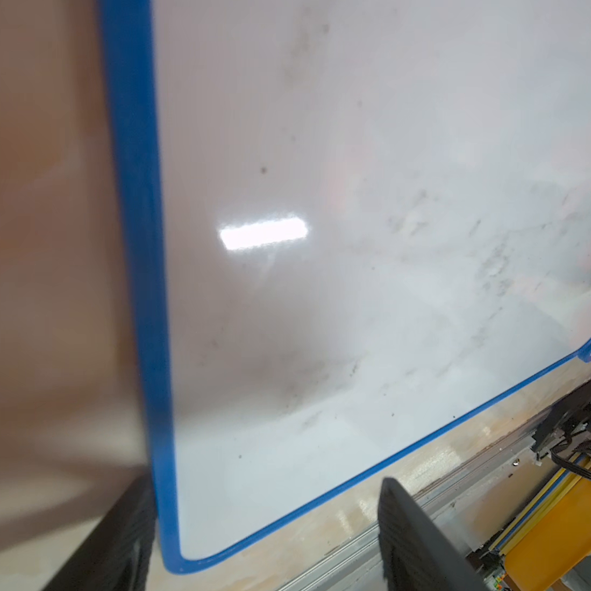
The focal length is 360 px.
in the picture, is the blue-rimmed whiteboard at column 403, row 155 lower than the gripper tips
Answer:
no
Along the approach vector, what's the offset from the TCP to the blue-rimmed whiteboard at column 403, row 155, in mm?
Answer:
16 millimetres
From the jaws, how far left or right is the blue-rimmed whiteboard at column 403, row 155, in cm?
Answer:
2.7 centimetres right
